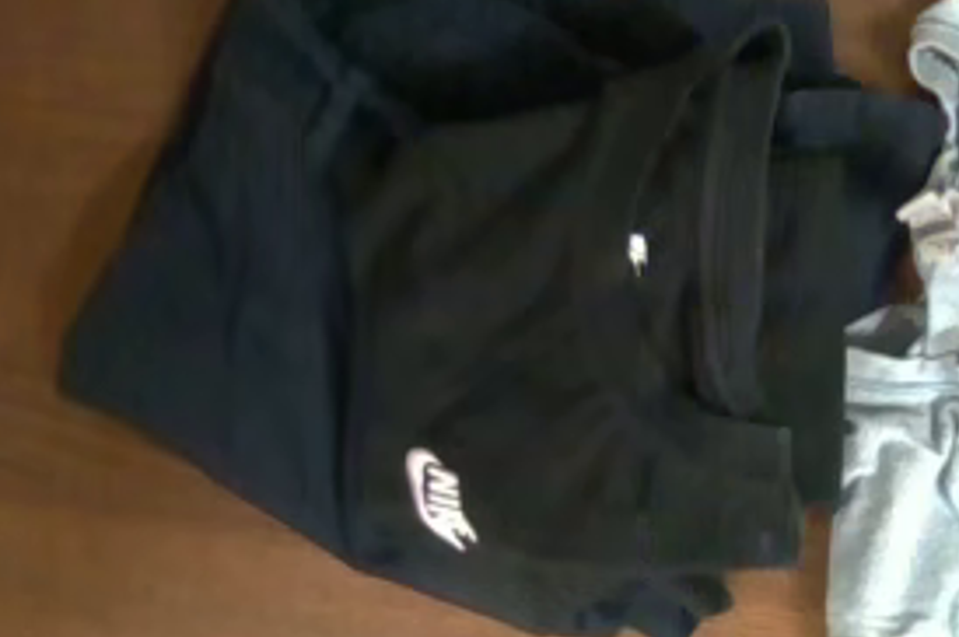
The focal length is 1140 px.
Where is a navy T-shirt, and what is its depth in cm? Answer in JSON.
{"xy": [498, 320], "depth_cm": 39.8}
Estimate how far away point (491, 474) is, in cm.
39.3
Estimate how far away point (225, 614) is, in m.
0.484
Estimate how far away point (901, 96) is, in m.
0.474
